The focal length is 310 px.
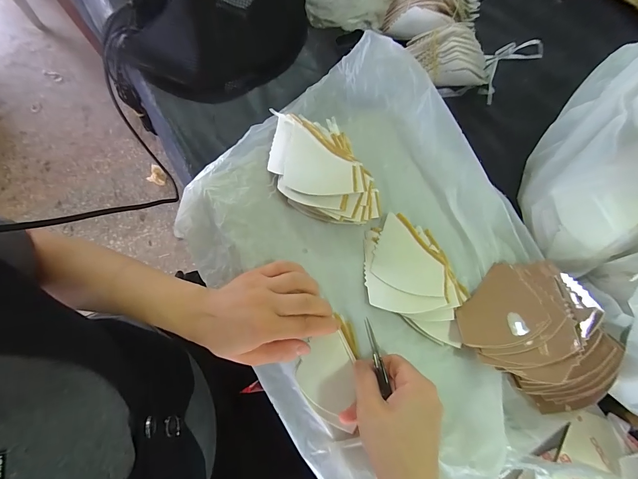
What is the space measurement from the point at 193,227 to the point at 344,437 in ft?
0.89

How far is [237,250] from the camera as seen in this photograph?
0.34 m

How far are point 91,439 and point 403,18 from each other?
566mm

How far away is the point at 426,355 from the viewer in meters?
0.32

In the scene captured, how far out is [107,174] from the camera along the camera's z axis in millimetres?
1191

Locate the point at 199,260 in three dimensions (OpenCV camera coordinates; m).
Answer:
(-0.138, 0.024, 0.362)

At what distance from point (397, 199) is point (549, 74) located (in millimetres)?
329

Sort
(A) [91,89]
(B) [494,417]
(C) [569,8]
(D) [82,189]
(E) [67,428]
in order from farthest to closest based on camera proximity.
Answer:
(A) [91,89]
(D) [82,189]
(C) [569,8]
(B) [494,417]
(E) [67,428]

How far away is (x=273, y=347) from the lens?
293mm

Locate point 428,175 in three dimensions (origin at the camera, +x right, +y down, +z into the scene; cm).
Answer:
(13.1, -7.6, 37.2)

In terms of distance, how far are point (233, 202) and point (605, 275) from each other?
0.40 metres

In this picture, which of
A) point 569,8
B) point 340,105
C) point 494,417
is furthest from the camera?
point 569,8

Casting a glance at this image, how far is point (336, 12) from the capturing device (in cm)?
45.8

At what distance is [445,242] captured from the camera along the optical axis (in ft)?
1.19

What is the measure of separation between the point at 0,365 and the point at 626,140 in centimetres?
51.8

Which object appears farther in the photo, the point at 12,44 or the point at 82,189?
the point at 12,44

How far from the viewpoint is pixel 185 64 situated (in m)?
0.42

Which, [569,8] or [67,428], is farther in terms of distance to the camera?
[569,8]

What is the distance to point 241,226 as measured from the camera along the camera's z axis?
34.6cm

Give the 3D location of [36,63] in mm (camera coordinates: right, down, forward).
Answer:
(-1237, -769, 1364)

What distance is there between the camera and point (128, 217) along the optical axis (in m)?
1.14

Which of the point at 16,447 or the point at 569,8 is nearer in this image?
the point at 16,447

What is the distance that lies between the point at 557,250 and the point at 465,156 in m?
0.14
